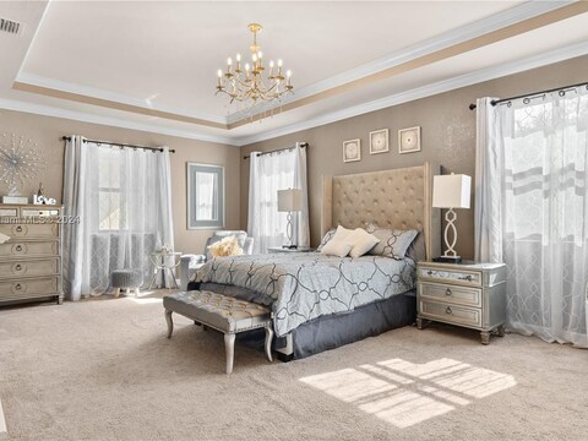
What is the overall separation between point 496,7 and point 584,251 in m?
2.13

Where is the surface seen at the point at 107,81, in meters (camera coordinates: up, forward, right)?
(1.66, 5.07, -2.22)

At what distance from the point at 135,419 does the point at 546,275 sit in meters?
3.46

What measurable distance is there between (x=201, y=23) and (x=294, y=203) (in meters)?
2.71

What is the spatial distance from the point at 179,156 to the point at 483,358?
5.46 m

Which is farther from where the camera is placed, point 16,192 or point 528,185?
point 16,192

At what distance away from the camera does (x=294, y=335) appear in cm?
325

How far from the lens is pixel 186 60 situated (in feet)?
14.4

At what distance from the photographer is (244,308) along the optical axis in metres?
3.28

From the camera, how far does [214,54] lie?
4.22m

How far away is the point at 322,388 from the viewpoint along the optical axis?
269cm

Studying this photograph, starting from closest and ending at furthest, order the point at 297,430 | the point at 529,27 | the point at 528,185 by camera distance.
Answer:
the point at 297,430, the point at 529,27, the point at 528,185

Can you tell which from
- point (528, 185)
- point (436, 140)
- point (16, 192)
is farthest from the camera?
point (16, 192)

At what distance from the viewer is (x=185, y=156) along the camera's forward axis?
6999 millimetres

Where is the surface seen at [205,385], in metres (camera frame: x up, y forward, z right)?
(-1.09, 2.79, -0.58)

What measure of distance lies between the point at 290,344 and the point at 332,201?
9.15ft

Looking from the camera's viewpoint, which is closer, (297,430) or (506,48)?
(297,430)

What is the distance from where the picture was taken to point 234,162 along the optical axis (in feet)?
24.9

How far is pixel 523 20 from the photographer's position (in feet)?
10.6

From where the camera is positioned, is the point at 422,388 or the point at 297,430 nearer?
the point at 297,430

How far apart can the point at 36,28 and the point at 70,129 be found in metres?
2.70

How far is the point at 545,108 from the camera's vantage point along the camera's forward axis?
3.67 metres

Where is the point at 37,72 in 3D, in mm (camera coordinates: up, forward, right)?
(1660, 4834, -2878)
